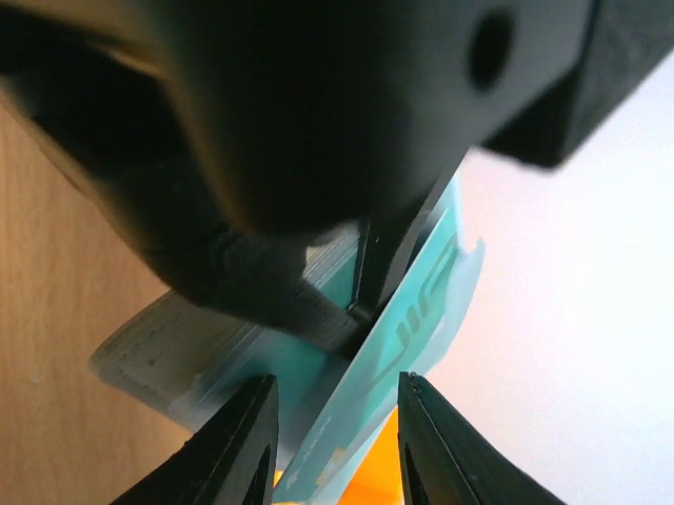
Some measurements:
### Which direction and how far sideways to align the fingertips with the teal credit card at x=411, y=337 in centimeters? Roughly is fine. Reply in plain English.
2 centimetres to the right, more or less.

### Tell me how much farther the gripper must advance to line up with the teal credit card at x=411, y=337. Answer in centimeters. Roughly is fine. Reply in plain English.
Approximately 3 centimetres.

